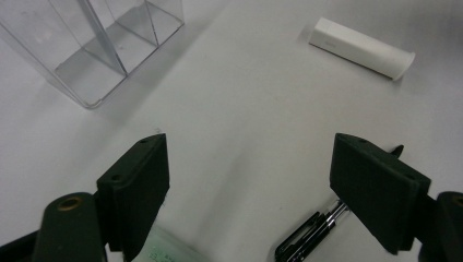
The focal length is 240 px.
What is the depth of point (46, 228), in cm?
5.4
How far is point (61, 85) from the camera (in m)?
0.18
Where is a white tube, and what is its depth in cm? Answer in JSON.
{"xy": [344, 42], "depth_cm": 21.7}
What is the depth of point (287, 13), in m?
0.26
